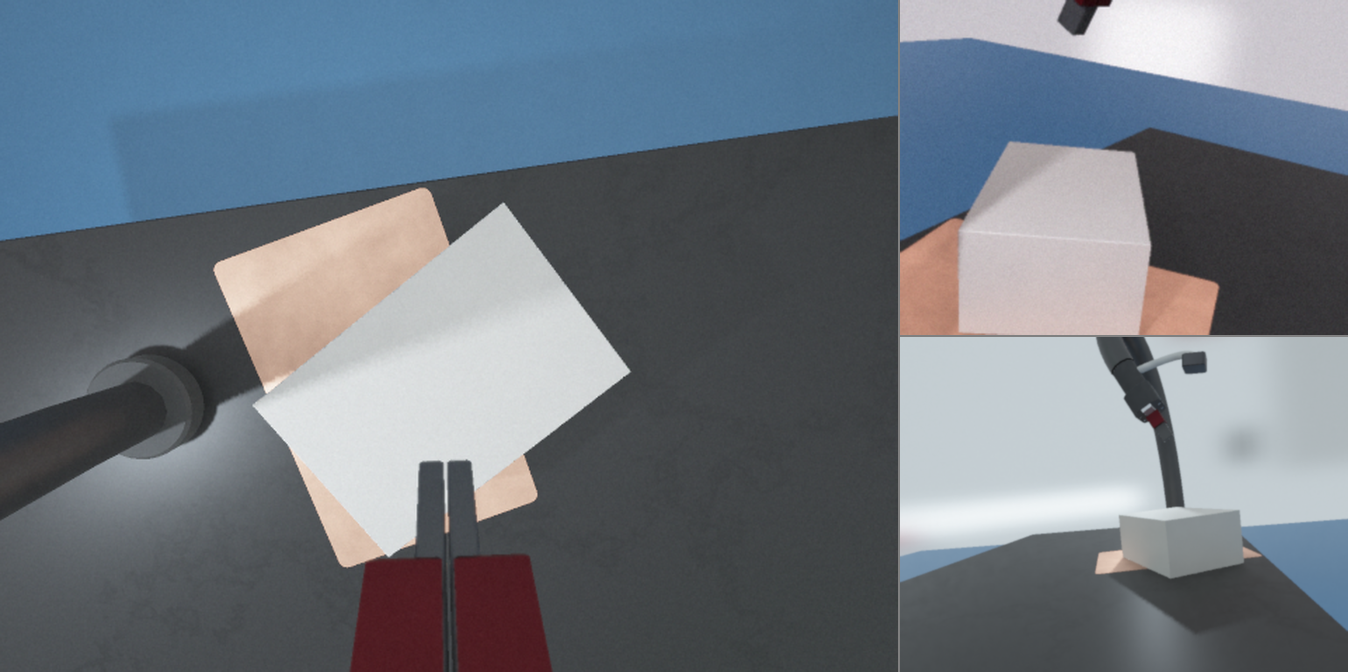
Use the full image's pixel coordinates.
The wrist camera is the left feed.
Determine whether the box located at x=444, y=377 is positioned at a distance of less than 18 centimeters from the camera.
Nope
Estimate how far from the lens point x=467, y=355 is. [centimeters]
Depth: 25.9 centimeters.
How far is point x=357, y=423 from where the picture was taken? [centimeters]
Depth: 26.2 centimeters.
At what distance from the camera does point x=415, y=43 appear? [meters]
It's about 0.880 meters away.
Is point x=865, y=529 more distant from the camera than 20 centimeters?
Yep
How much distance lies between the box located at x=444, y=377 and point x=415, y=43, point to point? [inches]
Looks like 36.8 inches.
